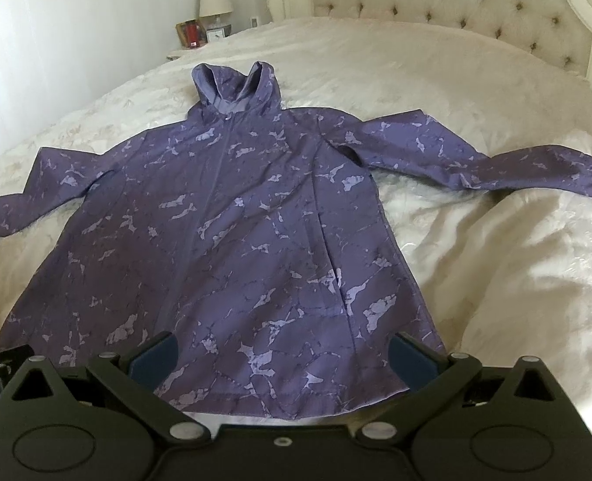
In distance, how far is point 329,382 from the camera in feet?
0.732

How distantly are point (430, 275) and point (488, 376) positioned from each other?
235mm

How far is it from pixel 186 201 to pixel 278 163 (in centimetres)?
13.8

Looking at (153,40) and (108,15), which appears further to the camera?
(153,40)

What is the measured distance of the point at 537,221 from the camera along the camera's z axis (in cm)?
26.5

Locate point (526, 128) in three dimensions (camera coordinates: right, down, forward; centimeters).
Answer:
(43.6, -22.1, 48.0)

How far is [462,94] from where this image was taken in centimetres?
61.6

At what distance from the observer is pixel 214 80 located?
0.601 metres

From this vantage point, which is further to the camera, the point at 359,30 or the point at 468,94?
the point at 359,30

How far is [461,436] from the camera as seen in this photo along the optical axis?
49 millimetres

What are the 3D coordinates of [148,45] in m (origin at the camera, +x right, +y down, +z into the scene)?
(-0.771, -1.062, 1.392)

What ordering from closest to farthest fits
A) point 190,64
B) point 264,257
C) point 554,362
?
point 554,362, point 264,257, point 190,64

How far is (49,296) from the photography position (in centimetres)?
29.5

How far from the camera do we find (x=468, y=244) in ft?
1.003

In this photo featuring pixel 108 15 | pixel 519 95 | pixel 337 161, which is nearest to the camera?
pixel 337 161

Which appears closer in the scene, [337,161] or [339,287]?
[339,287]

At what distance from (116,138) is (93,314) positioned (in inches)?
16.91

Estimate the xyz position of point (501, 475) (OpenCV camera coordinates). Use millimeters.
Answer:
(36, 39, 37)

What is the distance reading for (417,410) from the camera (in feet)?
0.201

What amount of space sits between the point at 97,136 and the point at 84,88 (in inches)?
39.84

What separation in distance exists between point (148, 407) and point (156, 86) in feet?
3.061

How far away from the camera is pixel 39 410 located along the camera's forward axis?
1.86 inches

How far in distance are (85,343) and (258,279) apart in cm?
18.7
